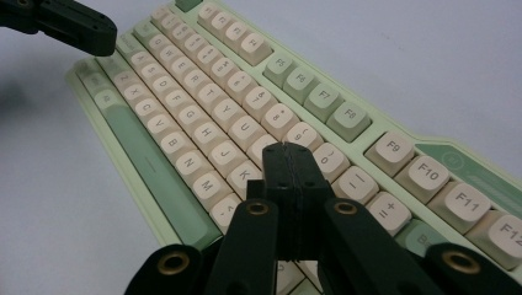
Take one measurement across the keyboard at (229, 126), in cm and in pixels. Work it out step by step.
Actual size ≈ 24.6 cm
Endpoints: (85, 112), (472, 152)
Apparent size = √((472 - 85)² + (152 - 112)²) = 389 px
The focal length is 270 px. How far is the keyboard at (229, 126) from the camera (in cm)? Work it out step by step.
Depth = focal length · actual size / apparent size = 270 · 24.6 / 389 = 17.1 cm
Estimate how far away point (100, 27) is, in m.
0.170
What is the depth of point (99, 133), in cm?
18.5
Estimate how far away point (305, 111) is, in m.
0.162
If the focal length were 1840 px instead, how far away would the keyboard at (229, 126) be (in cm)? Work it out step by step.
Depth = focal length · actual size / apparent size = 1840 · 24.6 / 389 = 116.4 cm
